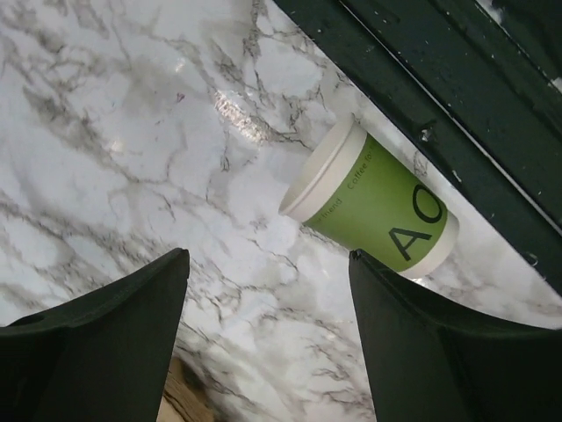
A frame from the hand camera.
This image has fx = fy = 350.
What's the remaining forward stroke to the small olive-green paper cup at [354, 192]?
2.6in.
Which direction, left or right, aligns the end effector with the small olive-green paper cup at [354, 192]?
Right.
